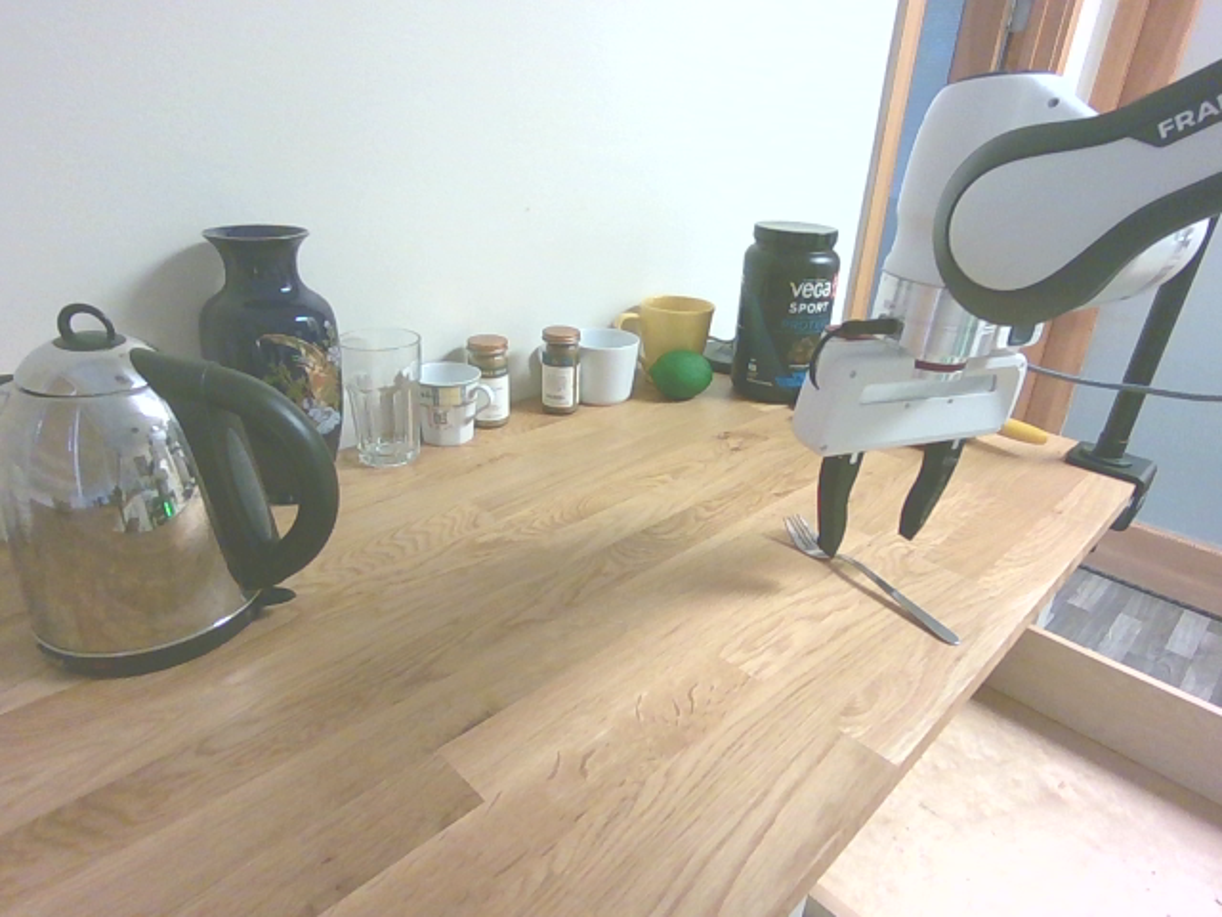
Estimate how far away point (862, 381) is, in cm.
52.4
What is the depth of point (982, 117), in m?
0.46
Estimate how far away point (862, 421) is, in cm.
54.1
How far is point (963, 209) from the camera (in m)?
0.39
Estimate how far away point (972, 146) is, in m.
0.47
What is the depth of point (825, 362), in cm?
52.1
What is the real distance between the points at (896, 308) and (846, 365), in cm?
5.8
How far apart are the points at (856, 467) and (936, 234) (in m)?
0.20
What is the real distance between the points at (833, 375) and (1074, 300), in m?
0.16
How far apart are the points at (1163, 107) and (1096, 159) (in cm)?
3.0
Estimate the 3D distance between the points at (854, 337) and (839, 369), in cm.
2.9
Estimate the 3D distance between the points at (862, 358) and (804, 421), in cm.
5.9
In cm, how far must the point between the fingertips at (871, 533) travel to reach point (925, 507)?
4.9
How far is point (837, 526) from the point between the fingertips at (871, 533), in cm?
5.6
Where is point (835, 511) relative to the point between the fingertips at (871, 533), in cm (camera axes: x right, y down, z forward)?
-4.3, -2.2, -4.1
